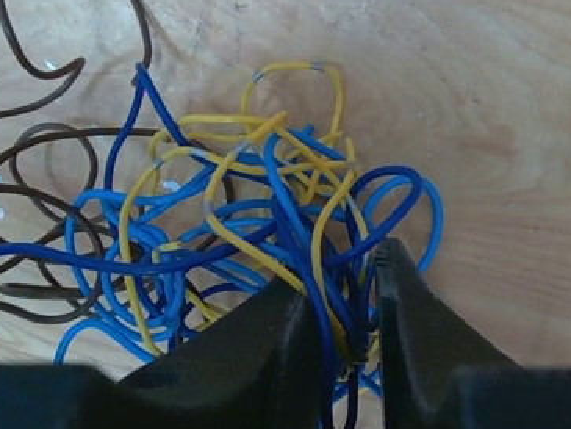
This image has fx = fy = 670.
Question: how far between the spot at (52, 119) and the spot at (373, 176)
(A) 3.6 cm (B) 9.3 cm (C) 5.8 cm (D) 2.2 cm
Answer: B

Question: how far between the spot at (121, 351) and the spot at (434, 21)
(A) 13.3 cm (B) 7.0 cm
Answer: A

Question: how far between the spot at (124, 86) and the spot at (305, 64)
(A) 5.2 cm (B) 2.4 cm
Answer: A

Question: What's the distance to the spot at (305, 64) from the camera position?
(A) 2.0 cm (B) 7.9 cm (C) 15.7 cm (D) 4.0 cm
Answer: C

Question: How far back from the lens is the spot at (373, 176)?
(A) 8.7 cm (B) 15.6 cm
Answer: B

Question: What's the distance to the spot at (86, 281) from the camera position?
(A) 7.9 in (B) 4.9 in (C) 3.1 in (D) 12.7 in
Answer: A

